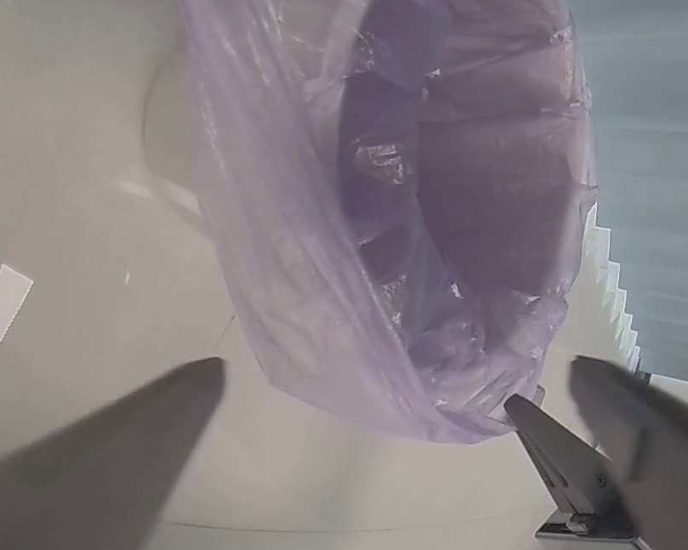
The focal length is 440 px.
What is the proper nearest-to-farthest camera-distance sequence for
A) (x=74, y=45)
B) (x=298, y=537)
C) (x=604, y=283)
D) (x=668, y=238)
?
1. (x=74, y=45)
2. (x=298, y=537)
3. (x=668, y=238)
4. (x=604, y=283)

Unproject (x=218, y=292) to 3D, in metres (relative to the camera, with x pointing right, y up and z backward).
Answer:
(-0.111, -0.018, -0.397)

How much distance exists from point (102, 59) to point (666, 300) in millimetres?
1447

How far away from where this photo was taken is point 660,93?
0.53 metres

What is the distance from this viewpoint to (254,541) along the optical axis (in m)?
0.50

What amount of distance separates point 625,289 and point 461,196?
121.2 centimetres

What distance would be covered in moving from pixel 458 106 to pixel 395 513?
649 millimetres

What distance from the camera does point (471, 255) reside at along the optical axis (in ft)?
0.92

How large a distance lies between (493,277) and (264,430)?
31.4 cm

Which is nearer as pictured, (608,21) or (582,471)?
(582,471)

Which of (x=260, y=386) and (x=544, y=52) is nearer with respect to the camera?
(x=544, y=52)

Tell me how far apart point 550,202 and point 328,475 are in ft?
1.47

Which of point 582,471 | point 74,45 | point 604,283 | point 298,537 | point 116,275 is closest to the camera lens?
point 582,471

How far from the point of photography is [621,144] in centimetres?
70.3

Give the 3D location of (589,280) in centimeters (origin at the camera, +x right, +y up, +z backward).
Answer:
(65.2, -4.1, -109.5)

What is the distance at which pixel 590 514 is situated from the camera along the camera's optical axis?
0.18m

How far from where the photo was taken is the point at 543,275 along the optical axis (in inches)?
9.91

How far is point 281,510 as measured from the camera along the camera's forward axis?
1.693 feet

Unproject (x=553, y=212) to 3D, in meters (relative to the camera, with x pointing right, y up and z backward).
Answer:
(0.129, 0.034, -0.254)

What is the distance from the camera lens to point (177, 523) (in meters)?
0.42

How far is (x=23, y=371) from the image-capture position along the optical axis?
29.7 cm

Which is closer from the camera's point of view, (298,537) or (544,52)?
(544,52)

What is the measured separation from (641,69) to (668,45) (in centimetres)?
6.1
